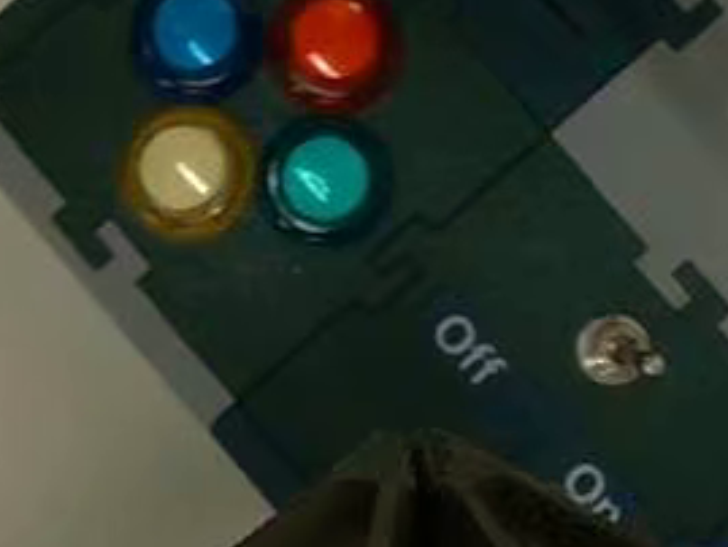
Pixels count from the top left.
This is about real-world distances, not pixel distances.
Going straight from the spot at pixel (104,231) to the spot at pixel (447,236) covers 8.2 centimeters.
The spot at pixel (447,236) appears at a camera distance of 27.9 centimeters.
The distance from the camera to the spot at pixel (77,190) comes out to 27.6 centimeters.
The distance from the camera to the spot at pixel (602,274) comes out to 28.0 centimeters.
